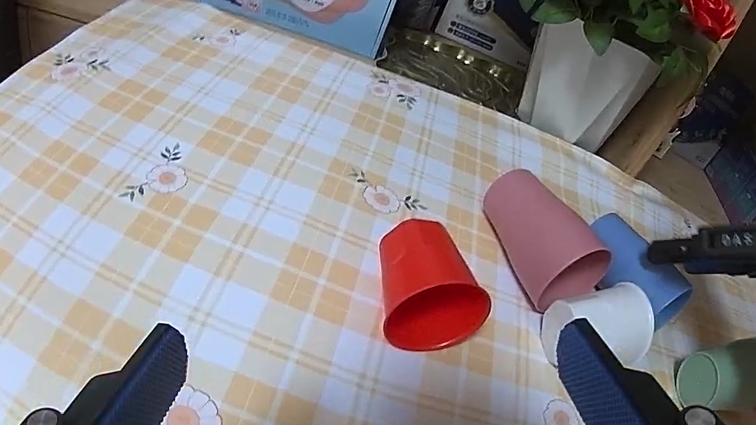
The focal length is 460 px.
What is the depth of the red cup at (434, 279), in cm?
30.2
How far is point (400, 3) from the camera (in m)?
0.671
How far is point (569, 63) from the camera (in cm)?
48.0
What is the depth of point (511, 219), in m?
0.347
